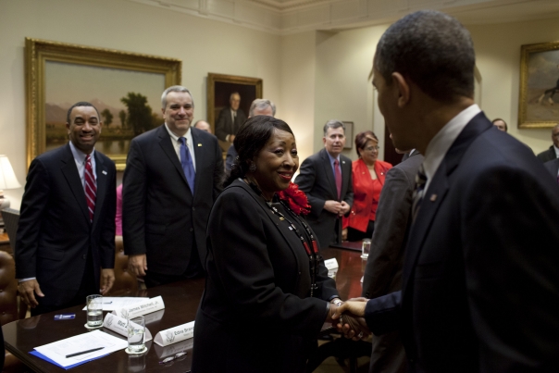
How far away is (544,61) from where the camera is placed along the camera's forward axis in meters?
8.23

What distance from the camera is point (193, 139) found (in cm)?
369

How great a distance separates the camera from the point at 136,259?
338cm

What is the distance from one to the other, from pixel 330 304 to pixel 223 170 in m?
2.07

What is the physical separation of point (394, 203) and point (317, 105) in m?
6.48

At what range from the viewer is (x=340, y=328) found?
2.04 meters

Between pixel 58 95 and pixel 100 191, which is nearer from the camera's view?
pixel 100 191

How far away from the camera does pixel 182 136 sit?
11.9 ft

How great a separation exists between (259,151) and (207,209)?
1739 millimetres

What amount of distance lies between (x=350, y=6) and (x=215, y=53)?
2271 mm

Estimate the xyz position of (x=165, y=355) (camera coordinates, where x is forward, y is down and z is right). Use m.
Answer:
(2.07, 0.69, -0.47)

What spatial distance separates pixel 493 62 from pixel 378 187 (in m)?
4.64

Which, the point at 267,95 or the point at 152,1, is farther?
the point at 267,95

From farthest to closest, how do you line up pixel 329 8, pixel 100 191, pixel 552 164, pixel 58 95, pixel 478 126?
pixel 329 8 > pixel 58 95 > pixel 552 164 > pixel 100 191 > pixel 478 126

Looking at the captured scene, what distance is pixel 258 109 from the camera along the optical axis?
196 inches

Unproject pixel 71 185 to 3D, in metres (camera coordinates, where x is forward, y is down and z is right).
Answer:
(3.19, -0.01, -1.31)

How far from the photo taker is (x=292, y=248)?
1.85 m

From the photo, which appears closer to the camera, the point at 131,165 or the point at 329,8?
the point at 131,165

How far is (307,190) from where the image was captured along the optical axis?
17.2 ft

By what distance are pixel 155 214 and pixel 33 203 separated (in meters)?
0.77

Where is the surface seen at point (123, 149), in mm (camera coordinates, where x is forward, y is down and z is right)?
(6797, -498, -2098)

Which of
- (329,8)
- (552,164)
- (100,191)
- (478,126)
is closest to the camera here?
(478,126)

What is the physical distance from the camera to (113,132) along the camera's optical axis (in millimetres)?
6652
